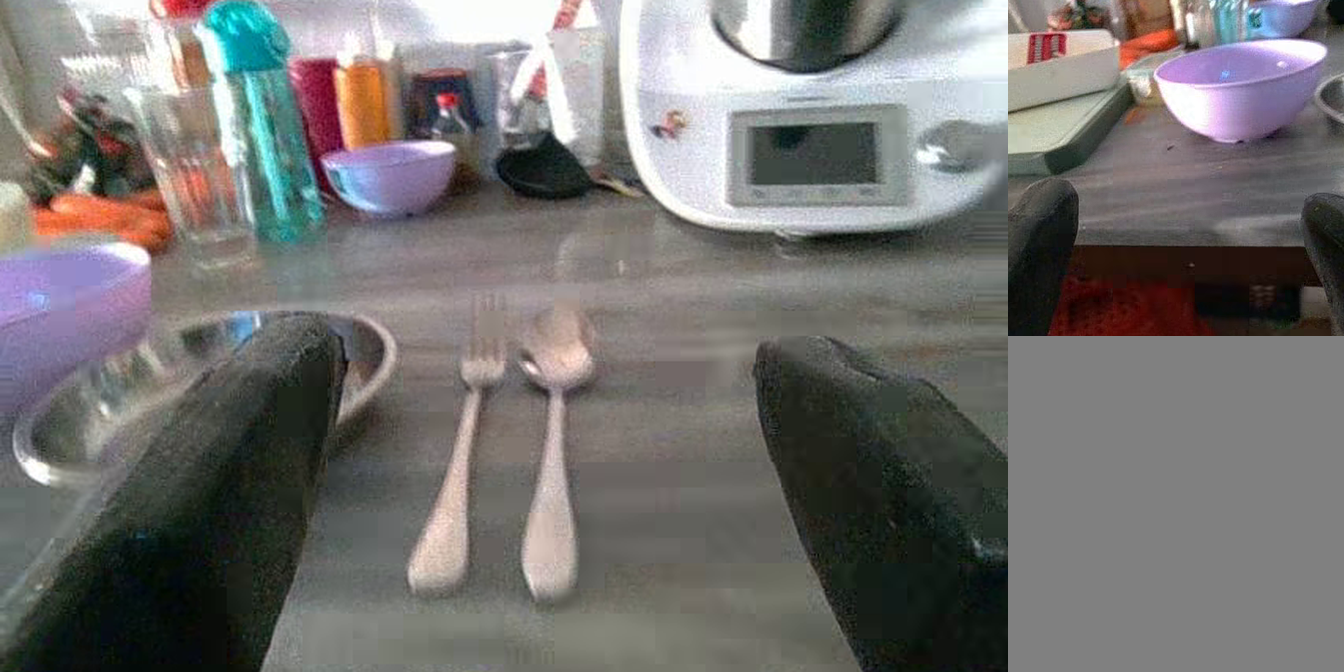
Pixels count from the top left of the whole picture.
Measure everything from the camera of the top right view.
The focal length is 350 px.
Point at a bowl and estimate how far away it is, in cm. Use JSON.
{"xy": [1240, 85], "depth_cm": 23.4}
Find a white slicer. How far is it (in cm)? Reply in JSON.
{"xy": [1022, 59], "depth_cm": 44.8}
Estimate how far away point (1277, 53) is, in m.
0.326
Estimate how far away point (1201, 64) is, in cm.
34.8
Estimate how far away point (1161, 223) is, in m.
0.228
